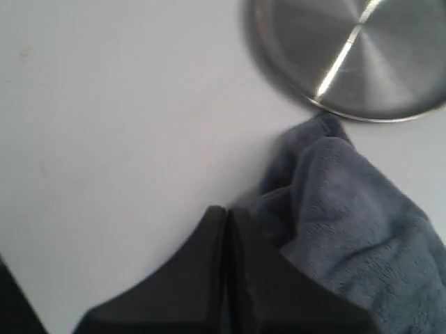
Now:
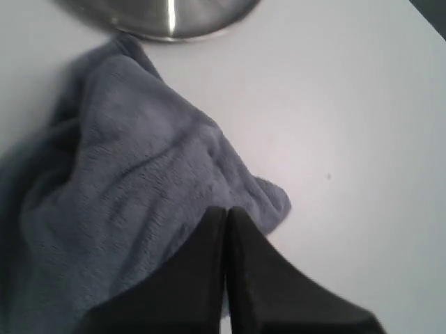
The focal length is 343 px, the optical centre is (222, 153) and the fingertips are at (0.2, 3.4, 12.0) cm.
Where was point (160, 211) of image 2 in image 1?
[387, 306]
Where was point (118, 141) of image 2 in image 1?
[341, 222]
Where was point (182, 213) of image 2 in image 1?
[409, 314]
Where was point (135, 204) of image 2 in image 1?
[361, 291]
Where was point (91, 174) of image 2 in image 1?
[318, 249]
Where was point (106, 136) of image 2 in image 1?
[330, 214]
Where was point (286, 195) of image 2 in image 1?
out of view
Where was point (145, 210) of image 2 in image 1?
[371, 301]
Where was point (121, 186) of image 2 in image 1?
[347, 269]
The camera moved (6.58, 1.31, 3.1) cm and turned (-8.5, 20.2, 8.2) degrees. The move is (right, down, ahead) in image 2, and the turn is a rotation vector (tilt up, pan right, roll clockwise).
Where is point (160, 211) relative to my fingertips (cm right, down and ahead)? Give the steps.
Match in image 1: (387, 306)
Lens distortion: small
With the camera's turn undone = (387, 306) rotated by (8.5, -20.2, -8.2) degrees = (264, 223)
Disparity in x = 264 - 160 = 104 px
Pixels from centre = 264 - 222 = 42 px
Depth = (focal length × move right - pixels from centre × move ahead) / disparity = (343 × 6.58 - 42 × 3.1) / 104 = (2256.94 - 130.2) / 104 = 2126.74 / 104 = 20.4 cm
Right of the camera = (x - centre x) × depth / focal length = (160 - 222) × 20.4 / 343 = -3.7 cm
Down from the camera = (y - centre y) × depth / focal length = (211 - 153) × 20.4 / 343 = 3.4 cm
Offset = (right, down, depth) - fingertips = (-3.7, 3.4, 20.4) - (0.2, 3.4, 12.0) = (-3.9, 0.0, 8.4) cm
Would the fingertips close on that exact spot? no
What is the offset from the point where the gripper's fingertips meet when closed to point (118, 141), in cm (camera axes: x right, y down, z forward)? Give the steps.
Match in image 1: (341, 222)
Lens distortion: small
With the camera's turn undone = (341, 222) rotated by (8.5, -20.2, -8.2) degrees = (219, 159)
Disparity in x = 219 - 118 = 101 px
Pixels from centre = 219 - 222 = -3 px
Depth = (focal length × move right - pixels from centre × move ahead) / disparity = (343 × 6.58 - (-3) × 3.1) / 101 = (2256.94 - (-9.3)) / 101 = 2266.24 / 101 = 22.4 cm
Right of the camera = (x - centre x) × depth / focal length = (118 - 222) × 22.4 / 343 = -6.8 cm
Down from the camera = (y - centre y) × depth / focal length = (141 - 153) × 22.4 / 343 = -0.8 cm
Offset = (right, down, depth) - fingertips = (-6.8, -0.8, 22.4) - (0.2, 3.4, 12.0) = (-7.0, -4.2, 10.4) cm
Would the fingertips close on that exact spot? no
